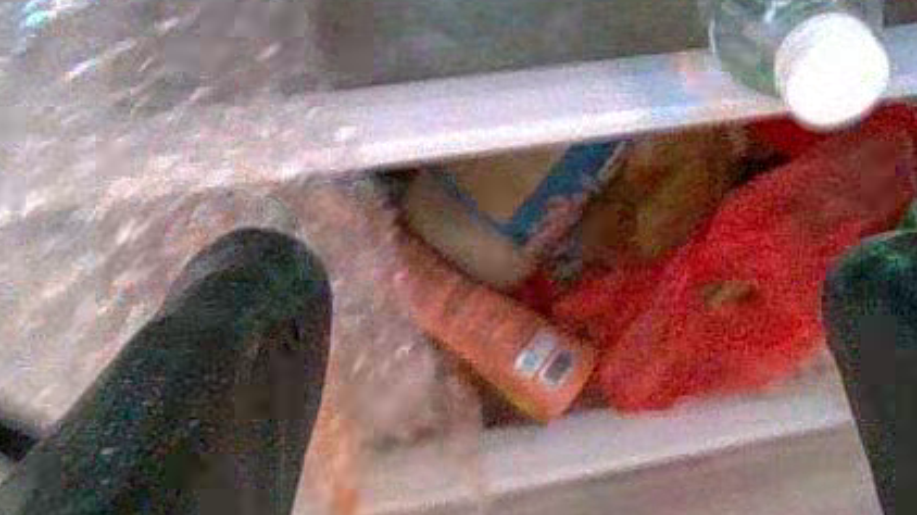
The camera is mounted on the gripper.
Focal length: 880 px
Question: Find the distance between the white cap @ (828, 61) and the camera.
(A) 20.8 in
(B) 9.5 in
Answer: B

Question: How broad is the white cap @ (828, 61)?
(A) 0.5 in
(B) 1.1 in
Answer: B

